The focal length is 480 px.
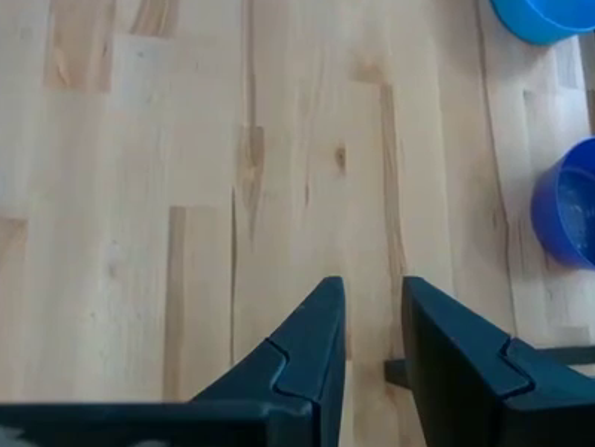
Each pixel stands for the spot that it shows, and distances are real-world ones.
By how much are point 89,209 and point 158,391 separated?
129 millimetres

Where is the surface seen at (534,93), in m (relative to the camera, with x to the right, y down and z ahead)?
(0.224, -0.123, 0.438)

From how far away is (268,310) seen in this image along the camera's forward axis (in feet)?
1.144

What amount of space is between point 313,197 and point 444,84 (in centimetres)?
16.2

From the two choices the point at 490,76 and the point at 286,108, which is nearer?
the point at 286,108

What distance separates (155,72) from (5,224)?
0.475 feet

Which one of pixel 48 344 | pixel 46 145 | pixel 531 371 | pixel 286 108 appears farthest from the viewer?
pixel 286 108

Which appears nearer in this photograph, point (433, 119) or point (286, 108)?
point (286, 108)

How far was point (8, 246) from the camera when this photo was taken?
32.3cm

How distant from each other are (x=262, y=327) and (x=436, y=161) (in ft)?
0.646

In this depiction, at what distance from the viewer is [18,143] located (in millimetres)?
336

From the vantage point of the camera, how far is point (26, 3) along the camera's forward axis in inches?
13.97

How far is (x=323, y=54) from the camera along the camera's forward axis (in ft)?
1.305

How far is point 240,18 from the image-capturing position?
0.388 meters

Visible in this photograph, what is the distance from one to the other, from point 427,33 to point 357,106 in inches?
4.11

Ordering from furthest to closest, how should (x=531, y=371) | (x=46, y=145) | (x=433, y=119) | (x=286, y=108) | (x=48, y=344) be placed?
(x=433, y=119)
(x=286, y=108)
(x=46, y=145)
(x=48, y=344)
(x=531, y=371)

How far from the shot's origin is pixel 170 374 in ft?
1.075

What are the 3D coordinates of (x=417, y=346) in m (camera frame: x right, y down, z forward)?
(0.023, 0.023, 0.091)

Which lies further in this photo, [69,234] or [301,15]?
[301,15]

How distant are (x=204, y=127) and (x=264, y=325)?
0.151 meters

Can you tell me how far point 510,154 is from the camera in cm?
41.8

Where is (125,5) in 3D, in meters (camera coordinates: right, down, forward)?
(-0.127, -0.163, 0.370)

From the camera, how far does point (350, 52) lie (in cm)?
40.4
